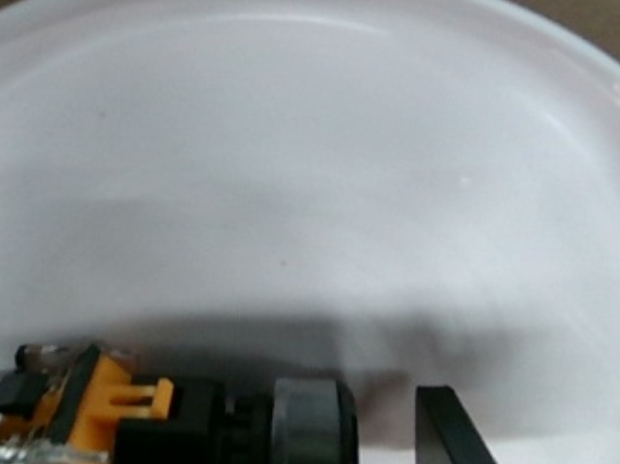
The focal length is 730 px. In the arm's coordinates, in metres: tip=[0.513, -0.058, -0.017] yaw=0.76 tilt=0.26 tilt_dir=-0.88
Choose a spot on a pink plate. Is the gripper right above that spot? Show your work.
Pink plate: pixel (263, 151)
Going straight down, the gripper lands at: (200, 400)
Offset right in the picture: about 0.015 m
Offset up in the picture: about 0.066 m
Picture right, in the arm's axes = (cos(yaw), sin(yaw)) = (cos(0.76), sin(0.76)) = (0.725, 0.689)
Picture up, in the arm's axes = (-sin(yaw), cos(yaw)) = (-0.689, 0.725)
Move = offset right * picture right + offset up * picture up = 0.015 * (0.725, 0.689) + 0.066 * (-0.689, 0.725) = (-0.035, 0.058) m
Goal = tip + move = (0.513, -0.058) + (-0.035, 0.058) = (0.478, 0.000) m
Length of the move = sqrt((-0.035)^2 + 0.058^2) = 0.068 m
Lined up (within 0.02 m)? 0.068 >= 0.02, so no
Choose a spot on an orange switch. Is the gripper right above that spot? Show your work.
Orange switch: pixel (160, 453)
Going straight down, the gripper lands at: (200, 400)
Offset right in the picture: about -0.004 m
Offset up in the picture: about 0.019 m (measured in the arm's xy plane; from this camera angle, the point appears below the landing spot)
Picture right, in the arm's axes = (cos(yaw), sin(yaw)) = (cos(0.76), sin(0.76)) = (0.725, 0.689)
Picture up, in the arm's axes = (-sin(yaw), cos(yaw)) = (-0.689, 0.725)
Move = offset right * picture right + offset up * picture up = -0.004 * (0.725, 0.689) + 0.019 * (-0.689, 0.725) = (-0.016, 0.011) m
Goal = tip + move = (0.513, -0.058) + (-0.016, 0.011) = (0.497, -0.047) m
Length of the move = sqrt((-0.016)^2 + 0.011^2) = 0.019 m
Lined up (within 0.02 m)? 0.019 < 0.02, so yes
